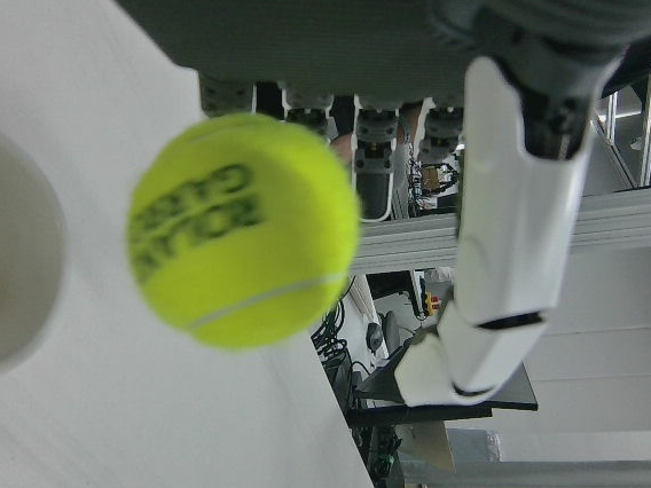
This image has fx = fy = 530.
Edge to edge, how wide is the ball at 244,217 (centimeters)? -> The ball at 244,217: about 4.6 centimeters.
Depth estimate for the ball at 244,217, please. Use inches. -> Roughly 3.8 inches from the viewpoint.
